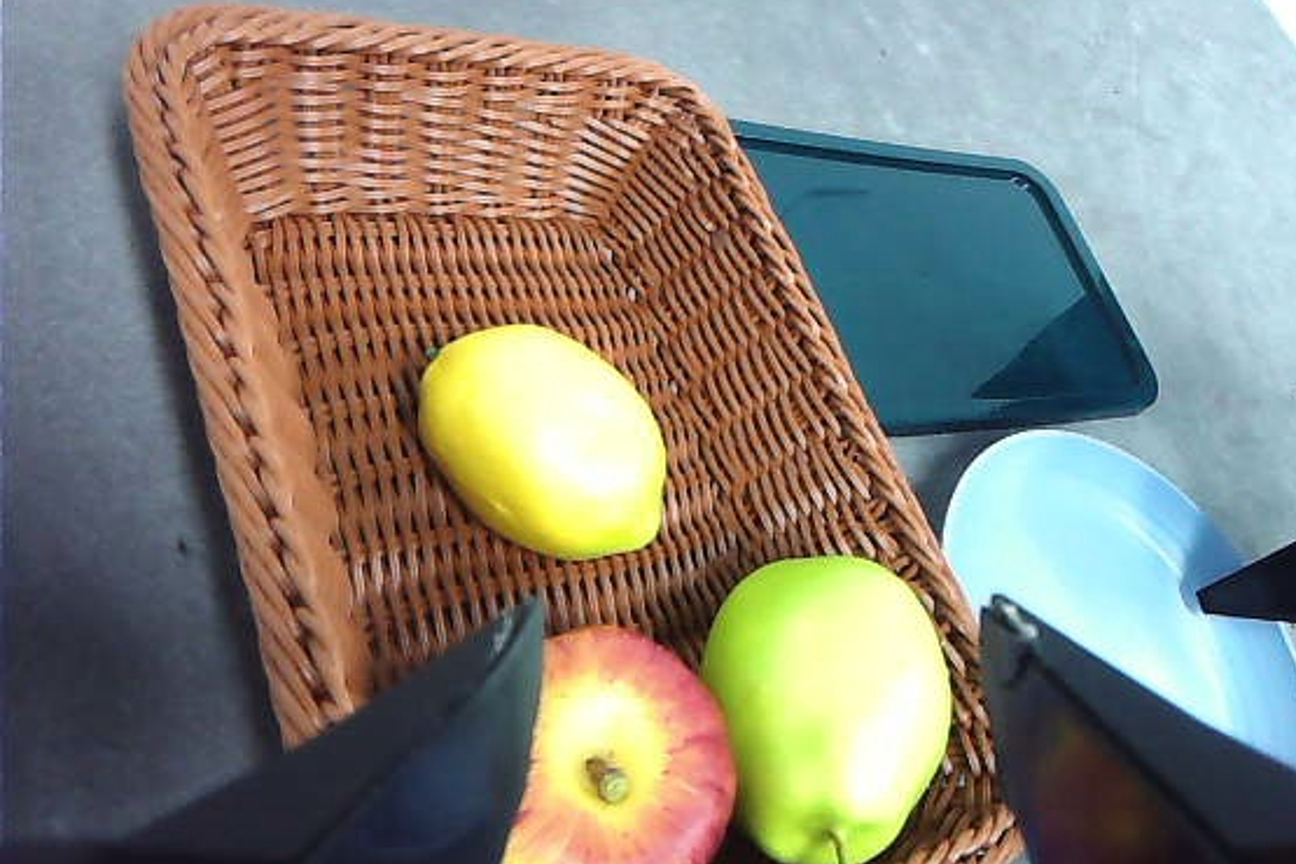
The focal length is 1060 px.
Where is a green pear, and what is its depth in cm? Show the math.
Location: (830, 701)
Edge pixels: (751, 840), (891, 573)
Apparent size = √((891 - 751)² + (840 - 573)²) = 301 px
True size ≈ 7.9 cm
Depth = focal length × true size / apparent size = 1060 × 7.9 / 301 = 27.8 cm
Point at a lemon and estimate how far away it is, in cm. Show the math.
Location: (540, 440)
Edge pixels: (447, 343), (647, 543)
Apparent size = √((647 - 447)² + (543 - 343)²) = 283 px
True size ≈ 8.1 cm
Depth = focal length × true size / apparent size = 1060 × 8.1 / 283 = 30.3 cm
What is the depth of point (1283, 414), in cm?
63.2
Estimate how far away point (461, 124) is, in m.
0.353
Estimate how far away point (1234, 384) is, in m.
0.621
